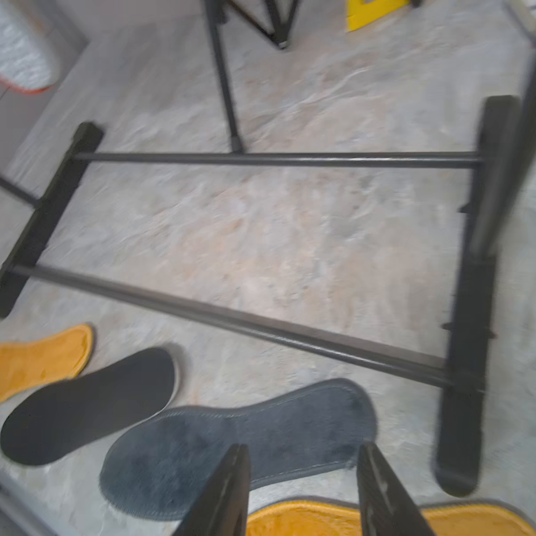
What about the orange-edged insole at pixel [294, 518], within 0.09 m of the jaw tips? no
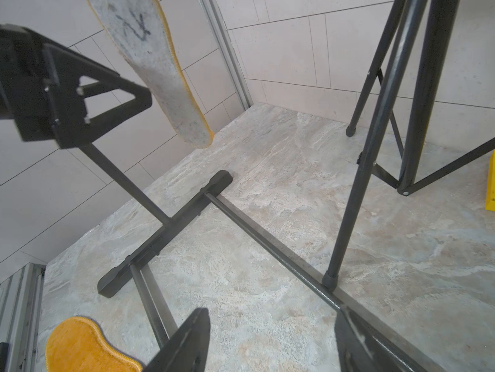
What about the orange-edged insole, within 0.24 m of the jaw tips? no
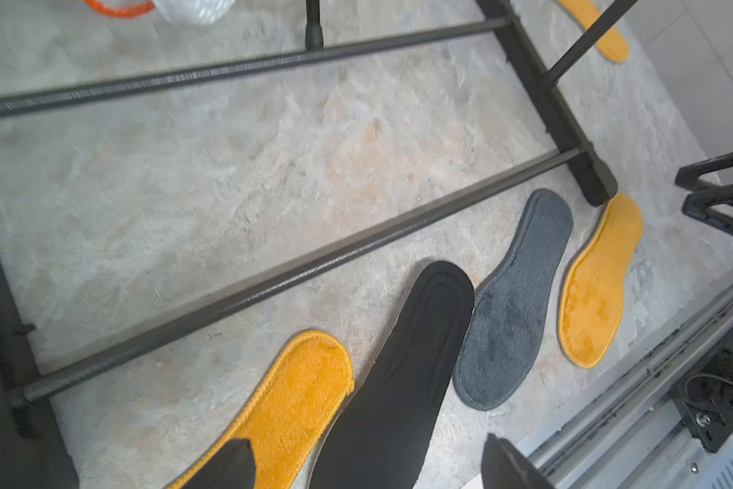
What about the yellow insole at pixel [593, 288], within 0.79 m of the jaw tips? yes
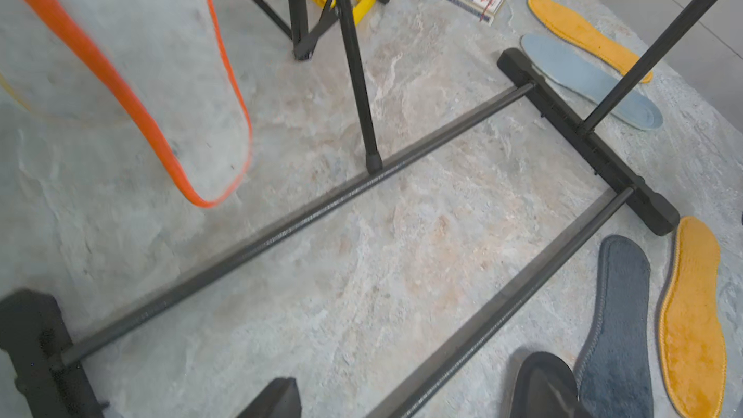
What about the yellow insole at pixel [692, 340], within 0.2 m of the jaw tips? no
